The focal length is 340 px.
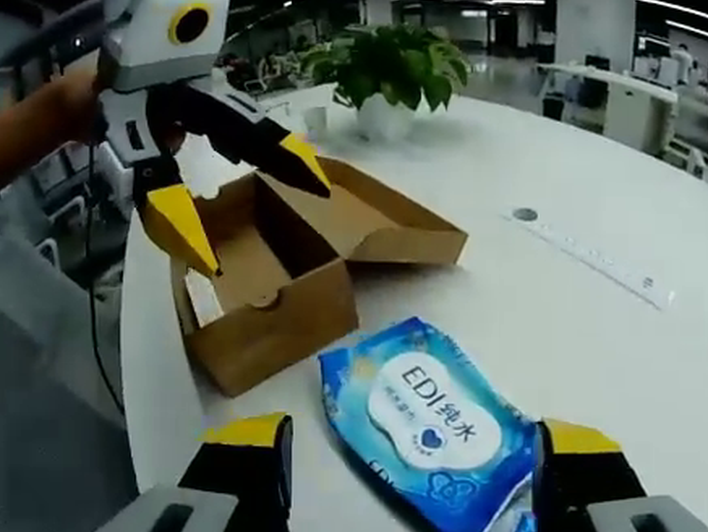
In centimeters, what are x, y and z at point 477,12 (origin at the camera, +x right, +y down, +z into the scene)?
(194.8, -448.0, 451.4)

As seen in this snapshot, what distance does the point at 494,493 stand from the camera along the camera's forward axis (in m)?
0.169

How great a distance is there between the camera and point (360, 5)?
508.0 cm

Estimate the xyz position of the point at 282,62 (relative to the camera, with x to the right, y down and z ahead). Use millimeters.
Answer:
(-1355, -3438, 5066)

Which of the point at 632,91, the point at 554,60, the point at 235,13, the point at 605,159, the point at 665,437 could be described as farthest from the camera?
the point at 235,13

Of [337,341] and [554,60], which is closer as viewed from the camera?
[337,341]

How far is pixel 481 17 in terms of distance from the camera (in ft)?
14.795

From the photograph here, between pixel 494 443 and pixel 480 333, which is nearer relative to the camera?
pixel 494 443

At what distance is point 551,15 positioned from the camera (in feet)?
12.246

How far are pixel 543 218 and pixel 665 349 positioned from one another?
10.75 inches

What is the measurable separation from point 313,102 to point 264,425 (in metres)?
1.457

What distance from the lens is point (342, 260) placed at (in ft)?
0.960

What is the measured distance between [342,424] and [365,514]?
7.3 centimetres

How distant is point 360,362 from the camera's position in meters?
0.271

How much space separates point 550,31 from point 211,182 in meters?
5.847

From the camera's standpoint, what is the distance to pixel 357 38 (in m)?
0.595

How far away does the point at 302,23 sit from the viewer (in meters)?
5.174

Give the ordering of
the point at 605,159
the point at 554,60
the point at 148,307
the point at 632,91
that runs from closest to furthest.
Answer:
the point at 148,307 → the point at 605,159 → the point at 632,91 → the point at 554,60

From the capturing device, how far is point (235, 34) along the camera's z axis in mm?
4963

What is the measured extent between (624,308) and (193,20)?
1.532 ft

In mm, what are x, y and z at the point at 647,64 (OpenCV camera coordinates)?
(4177, -3069, 2992)

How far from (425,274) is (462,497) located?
10.37 inches

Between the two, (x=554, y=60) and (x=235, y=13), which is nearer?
(x=554, y=60)
